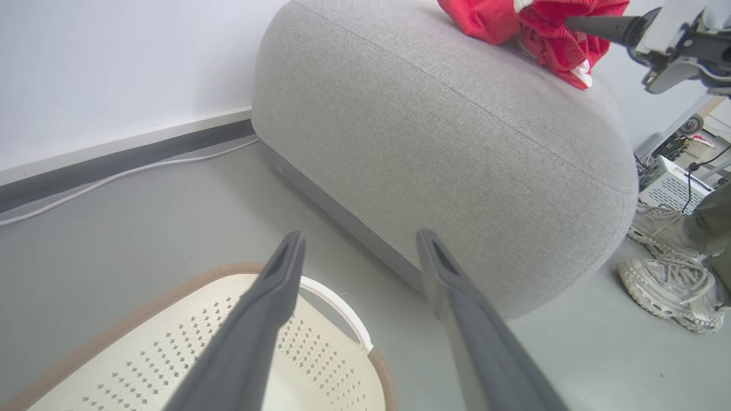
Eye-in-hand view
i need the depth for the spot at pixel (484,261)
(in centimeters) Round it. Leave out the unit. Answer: 32
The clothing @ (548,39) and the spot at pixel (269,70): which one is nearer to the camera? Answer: clothing @ (548,39)
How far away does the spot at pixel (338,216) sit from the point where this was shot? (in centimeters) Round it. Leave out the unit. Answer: 45
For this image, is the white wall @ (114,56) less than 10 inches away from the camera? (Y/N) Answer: N
